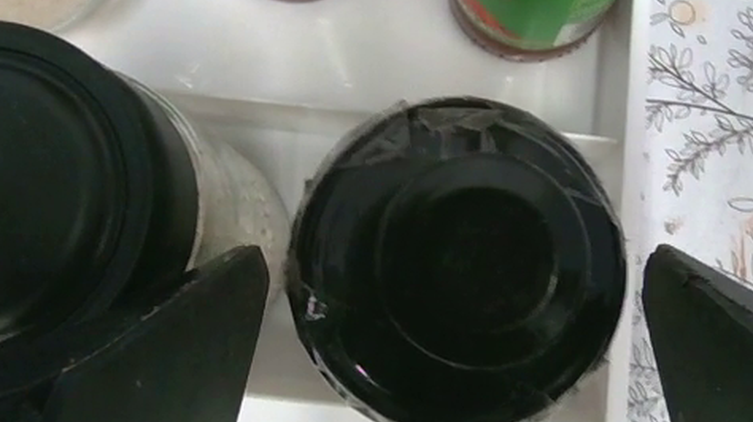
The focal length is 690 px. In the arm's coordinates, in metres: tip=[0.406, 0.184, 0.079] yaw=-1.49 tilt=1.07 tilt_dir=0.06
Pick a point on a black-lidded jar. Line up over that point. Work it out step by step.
Black-lidded jar: pixel (455, 276)
Where the gripper would land: (451, 261)
Error right in the picture: about 0.000 m
Error up in the picture: about -0.005 m
Picture right, in the arm's axes = (cos(yaw), sin(yaw)) = (cos(-1.49), sin(-1.49)) = (0.081, -0.997)
Picture up, in the arm's axes = (-sin(yaw), cos(yaw)) = (0.997, 0.081)
Move = error right * picture right + error up * picture up = 0.000 * (0.081, -0.997) + (-0.005) * (0.997, 0.081) = (-0.005, 0.000) m
New position = tip + move = (0.406, 0.184) + (-0.005, 0.000) = (0.401, 0.184) m
Distance to move = sqrt((-0.005)^2 + 0.000^2) = 0.005 m
Lined up before moving (within 0.02 m)? 0.005 < 0.02, so yes
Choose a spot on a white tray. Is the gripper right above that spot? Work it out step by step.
White tray: pixel (277, 67)
Where the gripper would land: (451, 261)
Error right in the picture: about -0.055 m
Error up in the picture: about 0.071 m
Picture right, in the arm's axes = (cos(yaw), sin(yaw)) = (cos(-1.49), sin(-1.49)) = (0.081, -0.997)
Picture up, in the arm's axes = (-sin(yaw), cos(yaw)) = (0.997, 0.081)
Move = error right * picture right + error up * picture up = -0.055 * (0.081, -0.997) + 0.071 * (0.997, 0.081) = (0.066, 0.061) m
New position = tip + move = (0.406, 0.184) + (0.066, 0.061) = (0.472, 0.245) m
Distance to move = sqrt(0.066^2 + 0.061^2) = 0.090 m
Lined up (within 0.02 m)? 0.090 >= 0.02, so no
